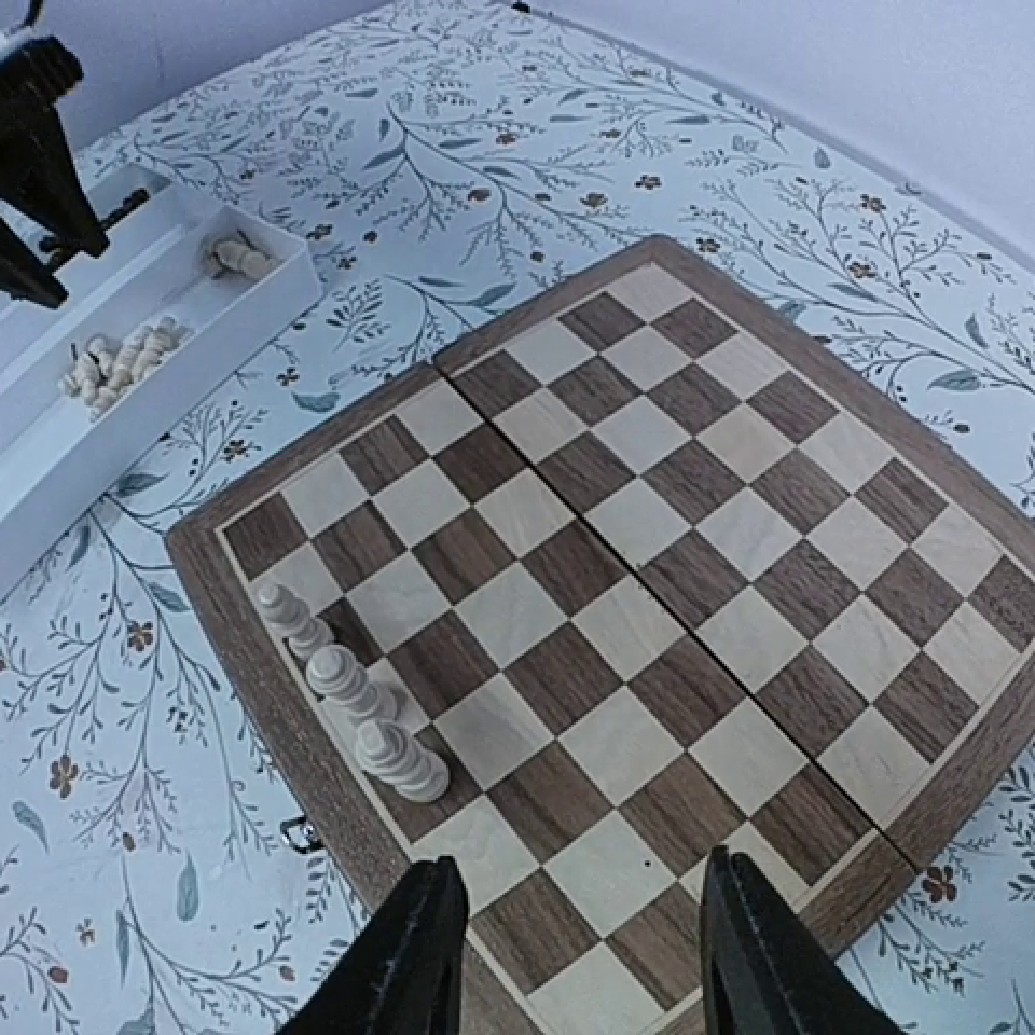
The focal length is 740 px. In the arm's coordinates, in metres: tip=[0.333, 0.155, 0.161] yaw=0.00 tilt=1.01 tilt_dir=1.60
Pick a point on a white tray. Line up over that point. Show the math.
White tray: at (7, 462)
Spot straight below the gripper: (595, 910)
Offset right in the picture ≈ -0.338 m
Offset up in the picture ≈ 0.210 m
Picture right, in the arm's axes = (cos(yaw), sin(yaw)) = (cos(0.00), sin(0.00)) = (1.000, 0.000)
Picture up, in the arm's axes = (-sin(yaw), cos(yaw)) = (0.000, 1.000)
Move = offset right × picture right + offset up × picture up = -0.338 × (1.000, 0.000) + 0.210 × (0.000, 1.000) = (-0.338, 0.210) m
New position = tip + move = (0.333, 0.155) + (-0.338, 0.210) = (-0.005, 0.365) m
Distance to move = √((-0.338)² + 0.210²) = 0.398 m
Lined up to begin with (within 0.02 m)? 0.398 ≥ 0.02, so no
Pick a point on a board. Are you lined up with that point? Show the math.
Board: at (686, 598)
Spot straight below the gripper: (595, 910)
Offset right in the picture ≈ 0.035 m
Offset up in the picture ≈ 0.106 m
Picture right, in the arm's axes = (cos(yaw), sin(yaw)) = (cos(0.00), sin(0.00)) = (1.000, 0.000)
Picture up, in the arm's axes = (-sin(yaw), cos(yaw)) = (0.000, 1.000)
Move = offset right × picture right + offset up × picture up = 0.035 × (1.000, 0.000) + 0.106 × (0.000, 1.000) = (0.035, 0.106) m
New position = tip + move = (0.333, 0.155) + (0.035, 0.106) = (0.368, 0.261) m
Distance to move = √(0.035² + 0.106²) = 0.112 m
Lined up (within 0.02 m)? 0.112 ≥ 0.02, so no
